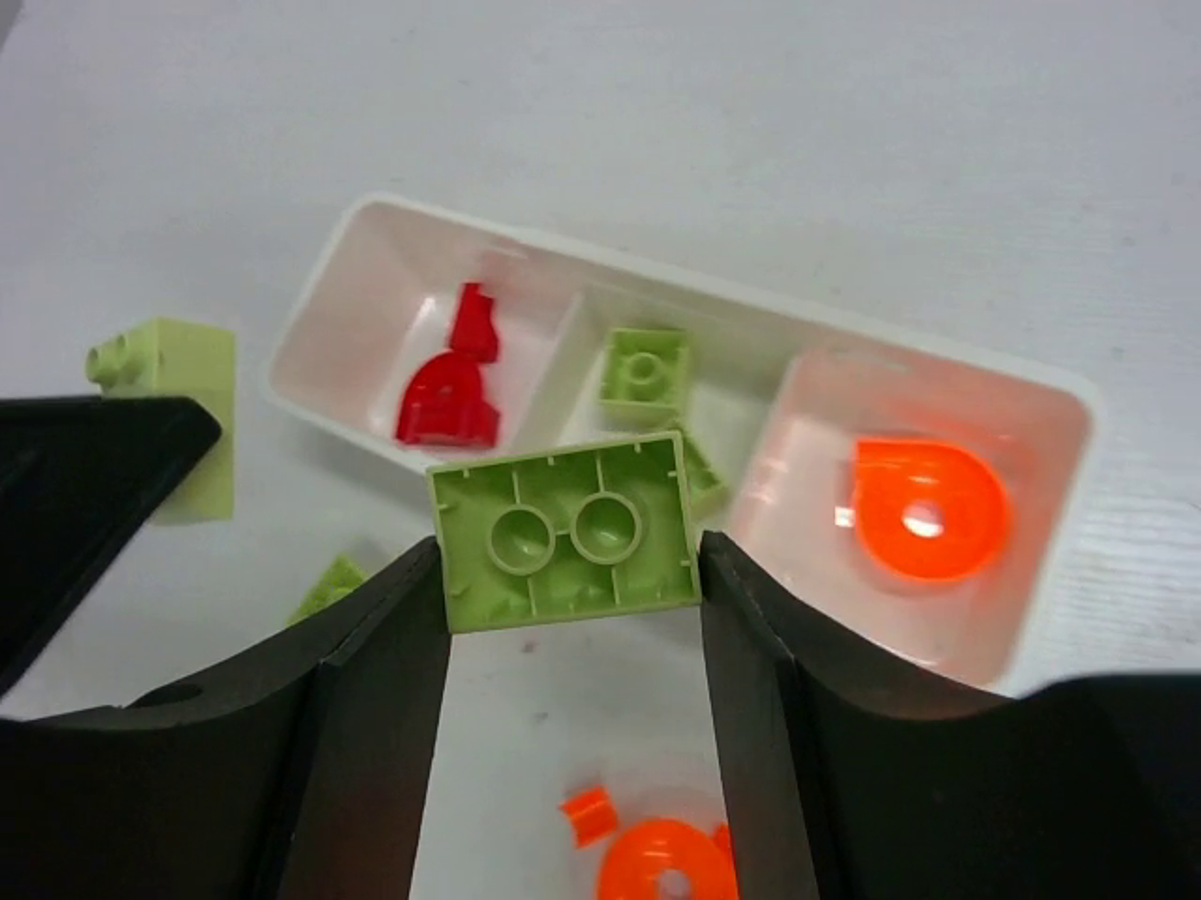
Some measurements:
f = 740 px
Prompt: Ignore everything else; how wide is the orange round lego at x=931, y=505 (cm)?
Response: 4.7

